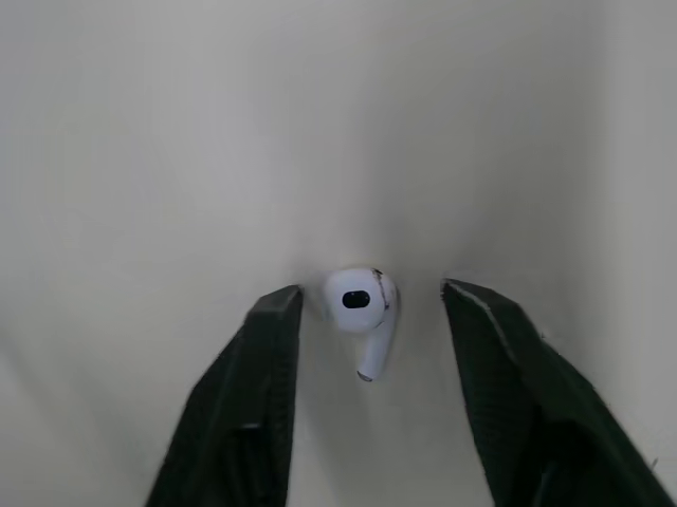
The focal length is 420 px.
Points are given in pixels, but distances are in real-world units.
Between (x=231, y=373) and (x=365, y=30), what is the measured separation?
6.7cm

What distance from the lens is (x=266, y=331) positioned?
0.07 meters

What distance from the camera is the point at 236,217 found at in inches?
3.68

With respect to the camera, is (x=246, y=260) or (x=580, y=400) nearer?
(x=580, y=400)

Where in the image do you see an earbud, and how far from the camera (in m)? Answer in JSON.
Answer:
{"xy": [361, 301], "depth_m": 0.093}

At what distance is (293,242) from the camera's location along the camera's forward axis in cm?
9.5

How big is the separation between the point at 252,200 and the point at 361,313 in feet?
0.12

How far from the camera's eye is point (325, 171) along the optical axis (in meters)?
0.09

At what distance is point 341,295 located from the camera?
93 mm

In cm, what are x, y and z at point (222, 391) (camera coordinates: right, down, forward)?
(-1.8, 2.1, 6.4)

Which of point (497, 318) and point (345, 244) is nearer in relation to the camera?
point (497, 318)

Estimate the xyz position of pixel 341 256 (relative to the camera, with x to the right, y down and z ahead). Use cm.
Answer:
(0.0, 0.0, 9.6)

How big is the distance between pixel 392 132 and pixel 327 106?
1.4 cm

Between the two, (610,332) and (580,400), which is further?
(610,332)

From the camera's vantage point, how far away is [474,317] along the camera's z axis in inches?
3.05

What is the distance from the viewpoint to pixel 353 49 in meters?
0.08

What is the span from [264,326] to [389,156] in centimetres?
4.3

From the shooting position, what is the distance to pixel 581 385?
6.3cm
